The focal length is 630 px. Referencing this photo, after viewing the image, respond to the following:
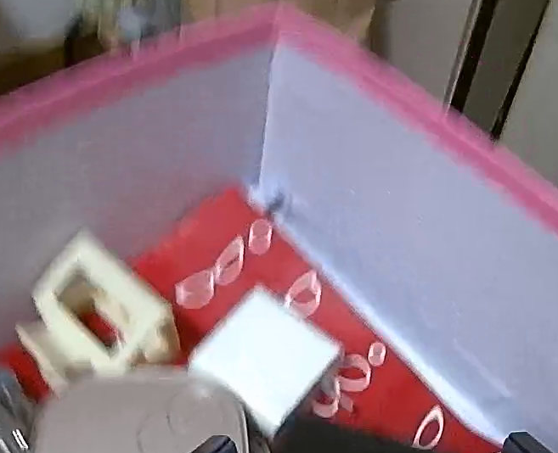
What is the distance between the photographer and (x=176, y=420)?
0.204m

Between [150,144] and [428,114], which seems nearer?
[428,114]

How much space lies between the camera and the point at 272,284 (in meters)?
0.266

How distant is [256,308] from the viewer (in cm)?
23.8

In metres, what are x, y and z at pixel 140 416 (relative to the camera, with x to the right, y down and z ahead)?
(-0.048, 0.063, 0.204)

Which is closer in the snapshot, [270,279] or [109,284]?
[109,284]

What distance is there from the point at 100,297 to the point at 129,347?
2.8 centimetres

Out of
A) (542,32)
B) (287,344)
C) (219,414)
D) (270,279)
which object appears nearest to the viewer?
(219,414)

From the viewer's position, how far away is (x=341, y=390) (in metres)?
0.236

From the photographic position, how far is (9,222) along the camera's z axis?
215 millimetres

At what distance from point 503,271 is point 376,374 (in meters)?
0.069

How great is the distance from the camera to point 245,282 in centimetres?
26.7

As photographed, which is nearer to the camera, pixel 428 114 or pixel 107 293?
pixel 428 114

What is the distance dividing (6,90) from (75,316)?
1.412m

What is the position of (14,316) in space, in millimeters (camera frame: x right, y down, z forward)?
(-109, 34, 242)

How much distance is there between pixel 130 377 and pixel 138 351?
0.45 inches

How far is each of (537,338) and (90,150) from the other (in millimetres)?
172

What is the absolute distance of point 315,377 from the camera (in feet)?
0.724

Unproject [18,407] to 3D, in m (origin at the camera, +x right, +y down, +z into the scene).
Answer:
(-0.098, 0.063, 0.214)

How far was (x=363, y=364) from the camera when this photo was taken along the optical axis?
0.805 feet

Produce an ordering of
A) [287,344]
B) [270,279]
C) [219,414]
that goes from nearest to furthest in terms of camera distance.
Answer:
[219,414]
[287,344]
[270,279]

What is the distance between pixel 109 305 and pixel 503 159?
0.501 ft

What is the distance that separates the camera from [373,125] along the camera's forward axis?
9.11 inches
